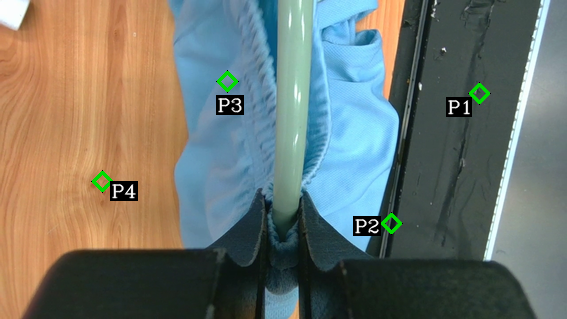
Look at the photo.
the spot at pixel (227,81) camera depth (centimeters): 23.4
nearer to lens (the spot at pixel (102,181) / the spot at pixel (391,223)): spot at pixel (102,181)
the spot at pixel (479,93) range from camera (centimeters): 30.5
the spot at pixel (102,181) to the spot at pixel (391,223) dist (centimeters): 30.2
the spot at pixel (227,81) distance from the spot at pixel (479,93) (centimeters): 26.5
